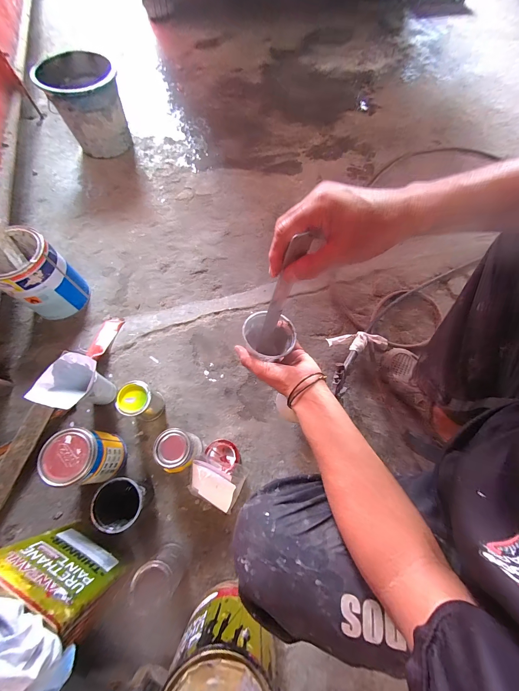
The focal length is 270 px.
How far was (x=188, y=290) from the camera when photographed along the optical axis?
0.869 metres

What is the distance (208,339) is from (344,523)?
0.559 m

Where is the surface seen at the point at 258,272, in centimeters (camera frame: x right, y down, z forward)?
(-0.4, -24.9, 90.7)

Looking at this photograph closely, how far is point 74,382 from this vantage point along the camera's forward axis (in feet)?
1.946

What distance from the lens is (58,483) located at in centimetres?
48.9

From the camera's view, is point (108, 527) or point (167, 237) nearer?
point (108, 527)

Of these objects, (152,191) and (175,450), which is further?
(152,191)

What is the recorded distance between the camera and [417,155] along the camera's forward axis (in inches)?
43.93

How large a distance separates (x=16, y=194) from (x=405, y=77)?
74.65 inches

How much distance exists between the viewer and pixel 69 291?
767 mm

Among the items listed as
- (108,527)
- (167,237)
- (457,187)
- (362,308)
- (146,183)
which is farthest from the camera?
(146,183)

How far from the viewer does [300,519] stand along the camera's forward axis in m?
0.313

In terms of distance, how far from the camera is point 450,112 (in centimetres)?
122.0

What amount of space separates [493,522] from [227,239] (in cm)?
94.9

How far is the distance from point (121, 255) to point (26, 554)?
0.809m

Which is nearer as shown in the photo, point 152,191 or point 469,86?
point 152,191

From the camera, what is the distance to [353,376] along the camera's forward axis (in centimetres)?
71.4

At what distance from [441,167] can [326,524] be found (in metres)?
1.470

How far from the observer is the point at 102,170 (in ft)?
3.503

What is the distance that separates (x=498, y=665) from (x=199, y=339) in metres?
0.697

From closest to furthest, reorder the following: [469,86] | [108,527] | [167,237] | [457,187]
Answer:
[457,187] → [108,527] → [167,237] → [469,86]

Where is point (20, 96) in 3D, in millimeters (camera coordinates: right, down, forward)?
(-994, -1038, 1112)

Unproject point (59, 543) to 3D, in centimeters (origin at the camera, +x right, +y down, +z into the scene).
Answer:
(-35.4, 35.0, 47.3)
